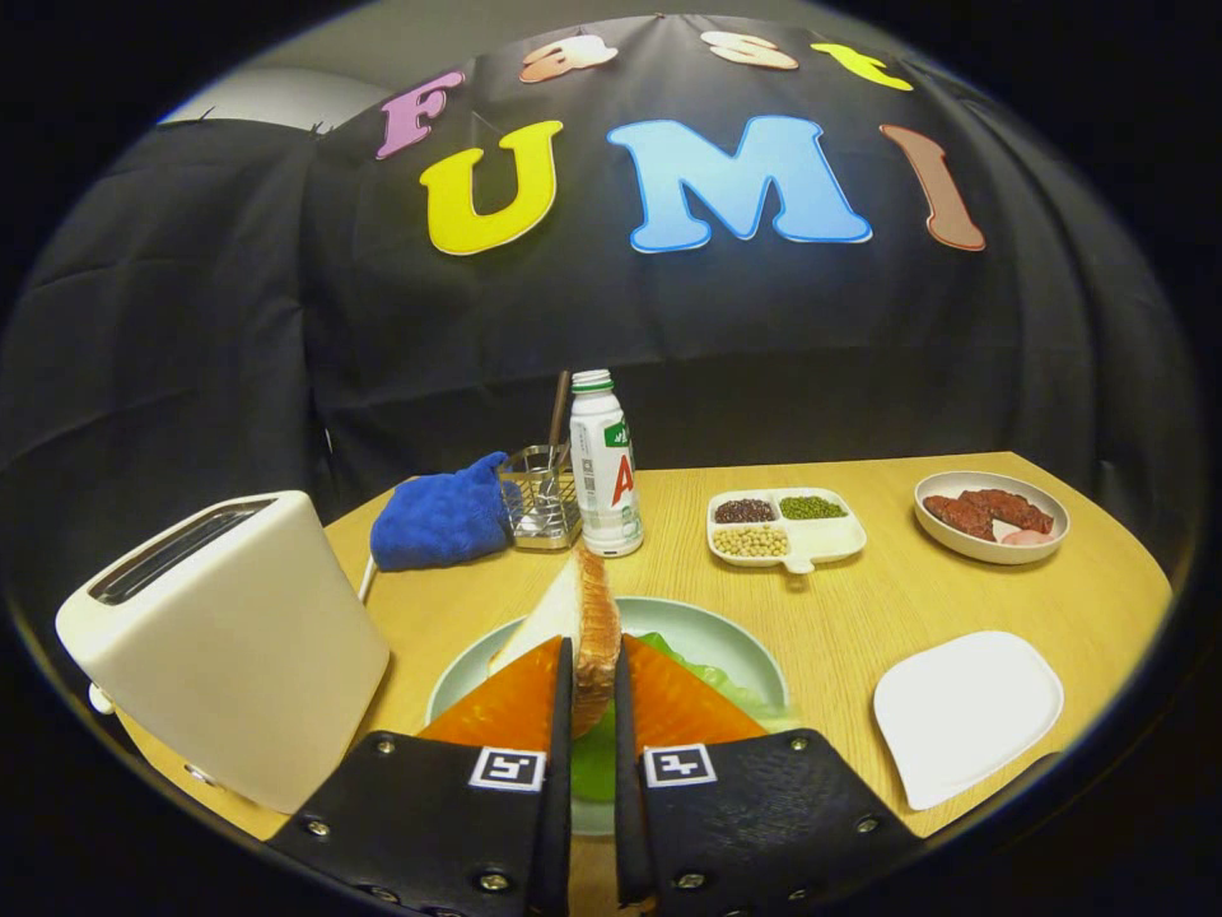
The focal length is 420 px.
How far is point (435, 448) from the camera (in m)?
0.769
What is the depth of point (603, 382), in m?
0.377
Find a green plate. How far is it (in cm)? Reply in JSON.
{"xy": [718, 634], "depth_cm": 24.6}
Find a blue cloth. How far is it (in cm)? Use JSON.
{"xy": [441, 520], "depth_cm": 41.0}
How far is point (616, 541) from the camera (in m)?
0.409
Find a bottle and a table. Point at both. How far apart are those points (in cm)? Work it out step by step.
Bottle: pixel (606, 466), depth ≈ 38.7 cm
Table: pixel (917, 600), depth ≈ 25.2 cm
Offset in the image plane ≈ 28.4 cm
Depth offset = 38.7 - 25.2 = 13.5 cm
Straight-line distance = √(offset in the image plane² + depth offset²) = √(28.4² + 13.5²) = 31.4 cm
